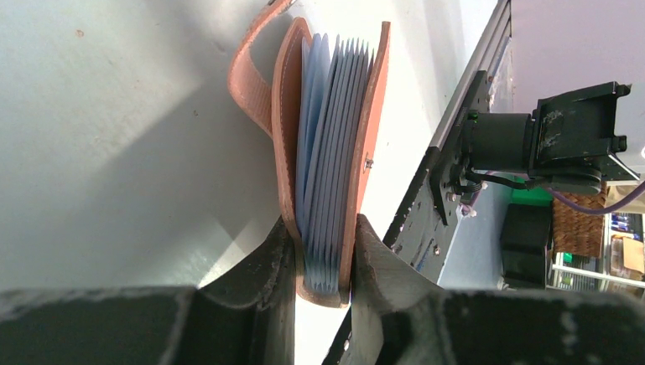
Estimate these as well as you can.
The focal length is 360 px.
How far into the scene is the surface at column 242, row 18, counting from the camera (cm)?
14.0 cm.
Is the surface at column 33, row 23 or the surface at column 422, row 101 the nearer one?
The surface at column 33, row 23.
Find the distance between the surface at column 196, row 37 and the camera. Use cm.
12.5 cm.
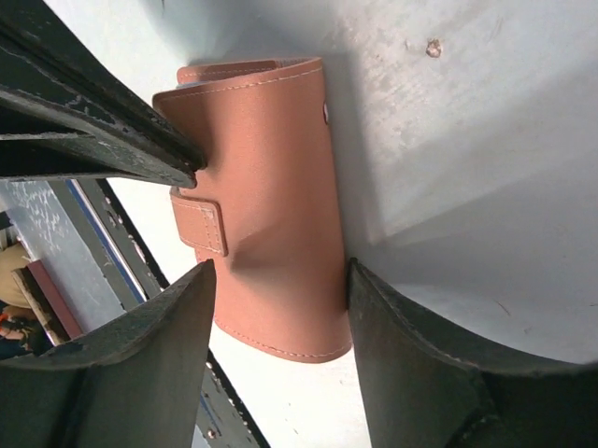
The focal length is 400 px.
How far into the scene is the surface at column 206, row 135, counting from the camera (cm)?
13.5 cm.
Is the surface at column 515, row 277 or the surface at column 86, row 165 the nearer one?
The surface at column 515, row 277.
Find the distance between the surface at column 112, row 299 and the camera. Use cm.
41.2 cm.
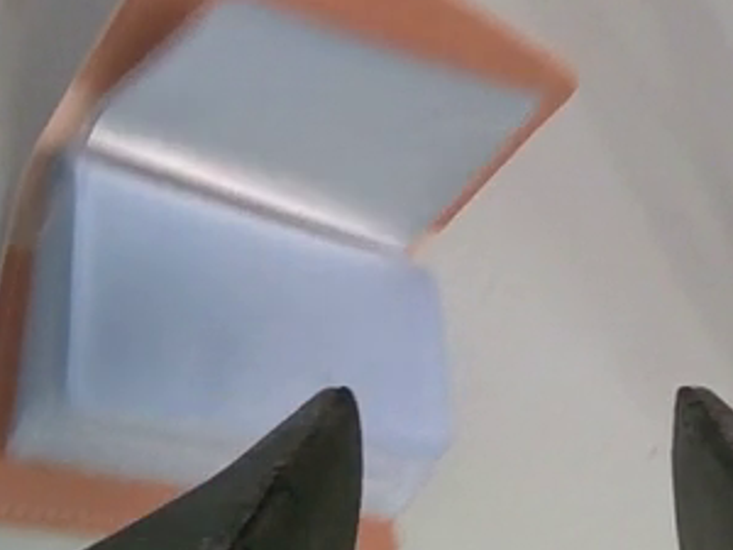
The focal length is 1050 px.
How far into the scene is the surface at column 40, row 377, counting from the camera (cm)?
22.2 cm.
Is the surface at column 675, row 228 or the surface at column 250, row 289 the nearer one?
The surface at column 250, row 289.
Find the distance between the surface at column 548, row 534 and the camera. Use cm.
30.6 cm.
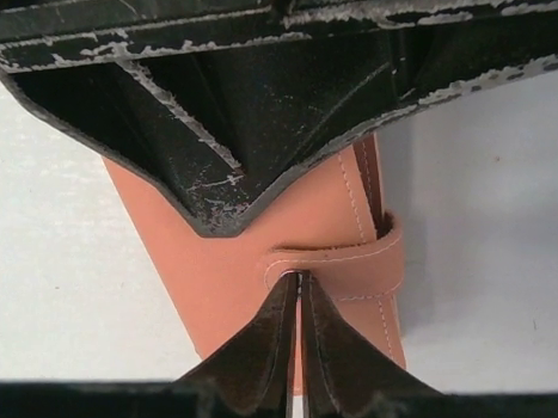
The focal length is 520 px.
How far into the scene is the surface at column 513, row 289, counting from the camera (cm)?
18.2 cm.
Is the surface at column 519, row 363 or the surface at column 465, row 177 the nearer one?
The surface at column 465, row 177.
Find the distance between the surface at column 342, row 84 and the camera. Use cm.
9.0 cm.
